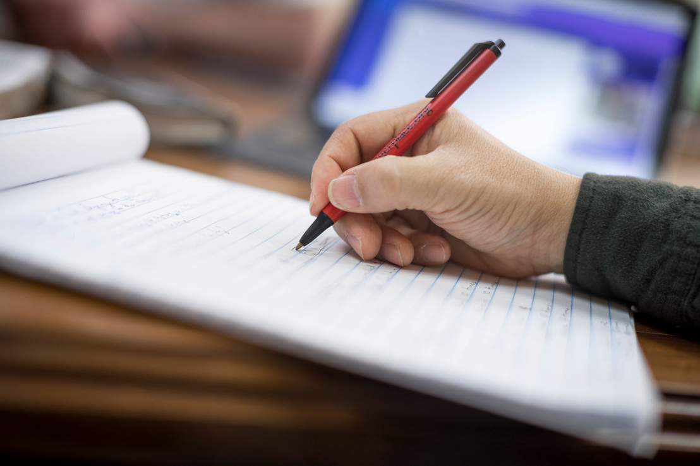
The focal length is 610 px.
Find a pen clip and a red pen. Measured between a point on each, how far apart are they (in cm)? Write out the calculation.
Pen clip: at (465, 64), depth ≈ 27.2 cm
Red pen: at (421, 119), depth ≈ 27.3 cm
Gap in the image plane ≈ 3.1 cm
Depth gap = 27.3 - 27.2 = 0.1 cm
Total distance = √(gap in the image plane² + depth gap²) = √(3.1² + 0.1²) = 3.1 cm
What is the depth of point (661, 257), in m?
0.253
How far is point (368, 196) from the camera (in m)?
0.256
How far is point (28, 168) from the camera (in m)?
0.254
